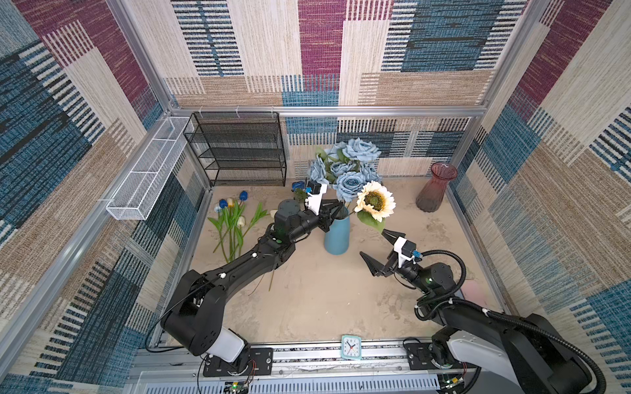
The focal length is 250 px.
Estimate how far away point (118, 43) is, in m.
0.72
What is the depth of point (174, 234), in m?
0.98
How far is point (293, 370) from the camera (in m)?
0.73
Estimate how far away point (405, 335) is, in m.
0.80
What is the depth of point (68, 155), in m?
0.57
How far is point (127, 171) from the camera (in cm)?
71.6
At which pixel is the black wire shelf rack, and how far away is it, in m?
(232, 148), 1.122 m
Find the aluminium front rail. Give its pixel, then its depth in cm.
(353, 365), 74.2 cm
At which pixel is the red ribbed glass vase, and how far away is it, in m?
(430, 197), 1.050 m
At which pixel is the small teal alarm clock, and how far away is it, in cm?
(351, 345), 75.8 cm
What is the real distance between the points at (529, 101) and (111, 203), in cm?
125.0
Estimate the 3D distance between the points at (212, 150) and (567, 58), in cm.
122.1
